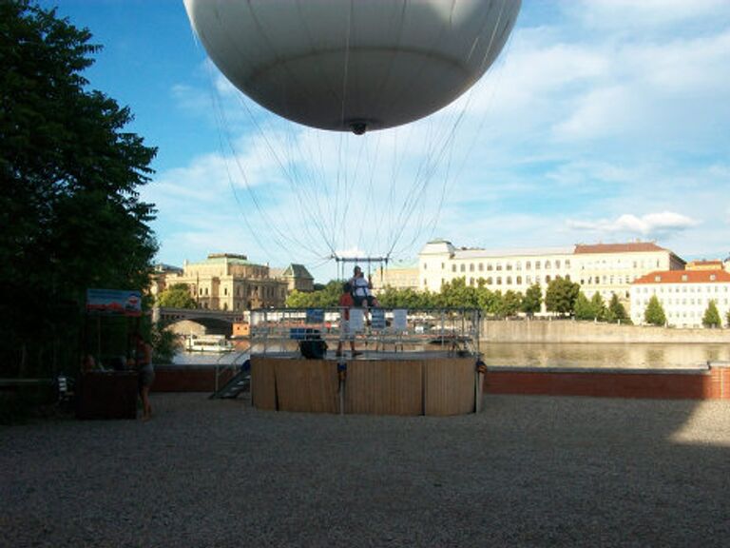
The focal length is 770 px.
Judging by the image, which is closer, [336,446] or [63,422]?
[336,446]

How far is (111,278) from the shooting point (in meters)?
18.2

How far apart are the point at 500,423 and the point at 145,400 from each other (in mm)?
7548

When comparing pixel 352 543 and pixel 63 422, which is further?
pixel 63 422

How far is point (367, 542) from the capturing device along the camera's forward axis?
715 centimetres

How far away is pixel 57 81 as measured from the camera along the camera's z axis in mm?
16141

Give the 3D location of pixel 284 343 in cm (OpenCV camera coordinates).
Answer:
(-203, 176, 1933)

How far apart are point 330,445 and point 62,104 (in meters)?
9.07

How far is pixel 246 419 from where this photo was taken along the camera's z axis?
650 inches

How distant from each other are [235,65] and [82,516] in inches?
511

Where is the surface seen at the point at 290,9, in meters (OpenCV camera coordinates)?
(-1.60, -5.69, 16.44)

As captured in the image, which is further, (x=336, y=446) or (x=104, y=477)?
(x=336, y=446)

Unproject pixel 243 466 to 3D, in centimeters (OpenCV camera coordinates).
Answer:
(-173, 274, 1091)

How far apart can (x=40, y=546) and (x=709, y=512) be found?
6.88 m

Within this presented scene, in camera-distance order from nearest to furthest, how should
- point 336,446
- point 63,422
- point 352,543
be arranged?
1. point 352,543
2. point 336,446
3. point 63,422

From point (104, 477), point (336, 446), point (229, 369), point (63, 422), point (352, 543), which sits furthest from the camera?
point (229, 369)

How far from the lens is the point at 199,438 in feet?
44.8

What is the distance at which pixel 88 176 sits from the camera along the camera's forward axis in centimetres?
1592

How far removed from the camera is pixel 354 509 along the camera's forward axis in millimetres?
8414

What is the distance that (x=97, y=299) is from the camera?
1666 cm

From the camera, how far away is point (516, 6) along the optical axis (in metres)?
18.9

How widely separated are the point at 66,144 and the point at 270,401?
296 inches

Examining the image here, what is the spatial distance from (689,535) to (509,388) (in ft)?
49.4
